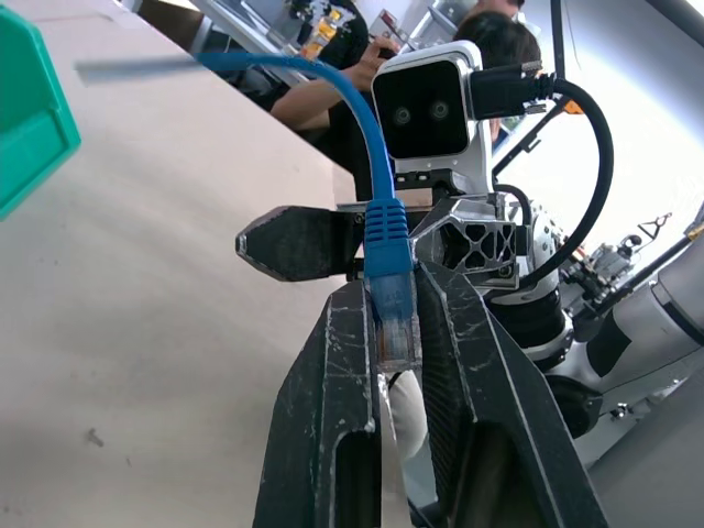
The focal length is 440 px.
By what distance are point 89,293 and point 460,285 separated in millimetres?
204

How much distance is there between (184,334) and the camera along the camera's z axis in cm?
23.8

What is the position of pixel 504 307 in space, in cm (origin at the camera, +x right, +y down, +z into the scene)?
(10.8, 3.0, 30.8)

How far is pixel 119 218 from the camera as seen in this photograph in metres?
0.274

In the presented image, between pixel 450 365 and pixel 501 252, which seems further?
pixel 501 252

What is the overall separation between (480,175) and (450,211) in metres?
0.044

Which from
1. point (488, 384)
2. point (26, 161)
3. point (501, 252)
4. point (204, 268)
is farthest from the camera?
point (204, 268)

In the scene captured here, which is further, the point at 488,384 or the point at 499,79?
the point at 499,79

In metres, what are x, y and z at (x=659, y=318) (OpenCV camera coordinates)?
(0.203, 0.035, 0.283)

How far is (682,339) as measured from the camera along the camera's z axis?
27.6cm

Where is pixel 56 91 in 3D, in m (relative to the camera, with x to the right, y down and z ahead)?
(-0.157, -0.093, 0.228)

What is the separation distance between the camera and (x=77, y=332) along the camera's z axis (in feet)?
0.650

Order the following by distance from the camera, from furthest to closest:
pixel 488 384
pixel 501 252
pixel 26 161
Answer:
pixel 26 161 > pixel 501 252 > pixel 488 384

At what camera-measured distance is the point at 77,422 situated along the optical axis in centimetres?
17.0

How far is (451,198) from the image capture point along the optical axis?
7.26 inches

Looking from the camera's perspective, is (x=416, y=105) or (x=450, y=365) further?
(x=416, y=105)

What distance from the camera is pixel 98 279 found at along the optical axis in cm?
22.8

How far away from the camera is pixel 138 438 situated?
18.0 centimetres

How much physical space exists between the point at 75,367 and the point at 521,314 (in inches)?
10.62

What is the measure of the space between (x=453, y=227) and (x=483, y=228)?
0.012 metres

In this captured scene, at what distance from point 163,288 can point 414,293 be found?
7.92 inches

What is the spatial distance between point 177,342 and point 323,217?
117 millimetres

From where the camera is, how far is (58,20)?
1.415ft
